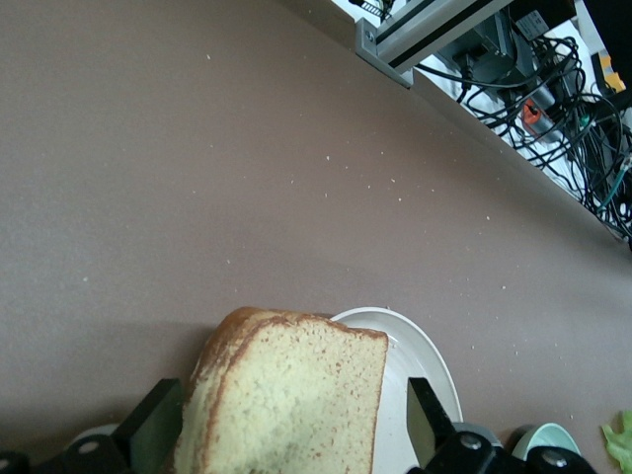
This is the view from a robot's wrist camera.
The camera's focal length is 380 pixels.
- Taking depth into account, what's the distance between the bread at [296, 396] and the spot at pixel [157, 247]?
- From the bread at [296, 396] to the spot at pixel [157, 247] it is 4.3 inches.
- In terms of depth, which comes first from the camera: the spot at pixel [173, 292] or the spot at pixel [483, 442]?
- Of the spot at pixel [173, 292] and the spot at pixel [483, 442], the one in front from the camera's view is the spot at pixel [483, 442].
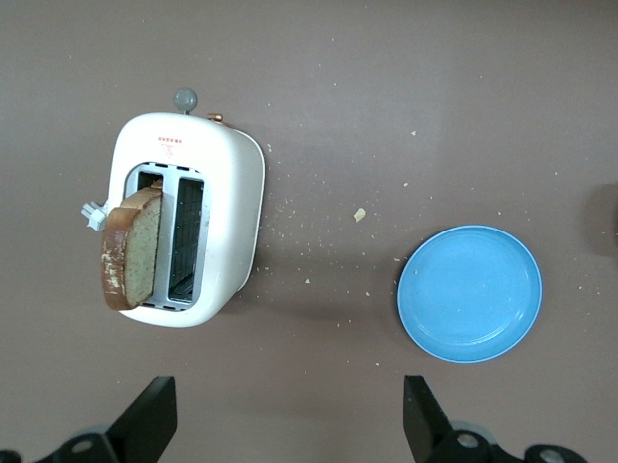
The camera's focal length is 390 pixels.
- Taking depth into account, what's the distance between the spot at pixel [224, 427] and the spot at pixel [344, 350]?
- From the spot at pixel [224, 427] to the spot at pixel [344, 350] it is 9.0 inches.
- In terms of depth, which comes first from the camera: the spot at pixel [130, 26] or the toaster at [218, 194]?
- Of the spot at pixel [130, 26] and the toaster at [218, 194], the one in front from the camera's view is the toaster at [218, 194].
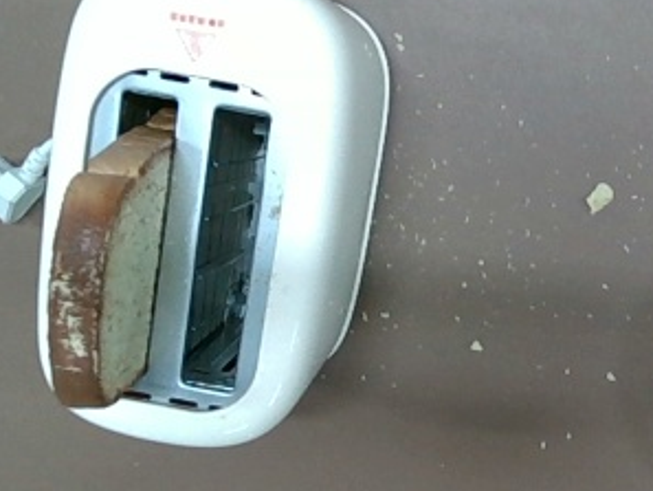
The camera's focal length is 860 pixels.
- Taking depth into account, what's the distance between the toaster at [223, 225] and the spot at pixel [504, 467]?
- From the toaster at [223, 225] to the spot at pixel [504, 467] it is 10.0 inches.
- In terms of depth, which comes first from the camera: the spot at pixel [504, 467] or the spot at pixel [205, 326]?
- Of the spot at pixel [504, 467] and the spot at pixel [205, 326], the one in front from the camera's view is the spot at pixel [205, 326].
